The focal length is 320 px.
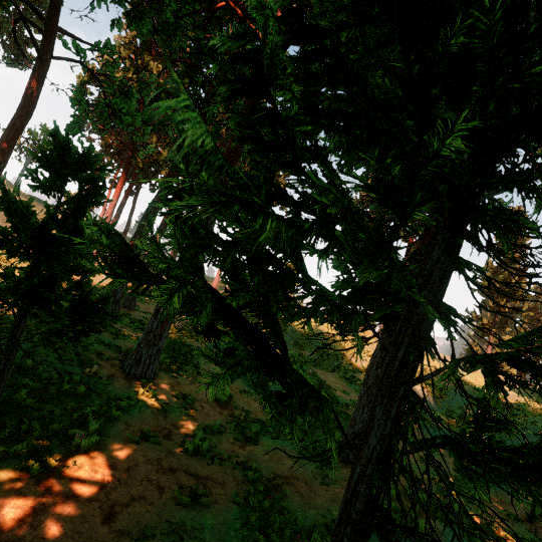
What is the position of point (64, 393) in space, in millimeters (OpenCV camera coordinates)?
(-5301, 3206, 8507)

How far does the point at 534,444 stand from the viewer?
136 inches

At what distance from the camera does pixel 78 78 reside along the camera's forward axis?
2958 cm

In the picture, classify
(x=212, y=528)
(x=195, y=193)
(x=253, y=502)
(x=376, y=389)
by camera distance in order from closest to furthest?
(x=195, y=193) < (x=376, y=389) < (x=212, y=528) < (x=253, y=502)

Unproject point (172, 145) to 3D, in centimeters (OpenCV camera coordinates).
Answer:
(-1329, -1706, 4523)

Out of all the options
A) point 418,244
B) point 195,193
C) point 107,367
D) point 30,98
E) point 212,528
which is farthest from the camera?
point 30,98

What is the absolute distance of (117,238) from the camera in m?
3.21

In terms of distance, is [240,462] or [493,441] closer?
[493,441]

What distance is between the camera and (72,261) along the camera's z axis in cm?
762

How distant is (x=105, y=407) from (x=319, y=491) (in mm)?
5931

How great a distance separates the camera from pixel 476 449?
3.55 meters

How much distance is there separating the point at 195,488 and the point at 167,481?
63 centimetres

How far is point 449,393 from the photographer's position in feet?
78.6

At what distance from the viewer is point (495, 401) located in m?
2.90

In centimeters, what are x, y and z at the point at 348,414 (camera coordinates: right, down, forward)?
(388, 707, 1539)

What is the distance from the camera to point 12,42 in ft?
159

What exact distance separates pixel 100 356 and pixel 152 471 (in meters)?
5.49

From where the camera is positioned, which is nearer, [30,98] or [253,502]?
[253,502]

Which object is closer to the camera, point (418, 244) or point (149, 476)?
point (149, 476)

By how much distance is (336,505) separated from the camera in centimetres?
735

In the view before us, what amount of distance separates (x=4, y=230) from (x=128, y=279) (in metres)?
5.83

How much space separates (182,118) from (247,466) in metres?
8.89

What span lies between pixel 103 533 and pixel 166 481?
5.57 feet
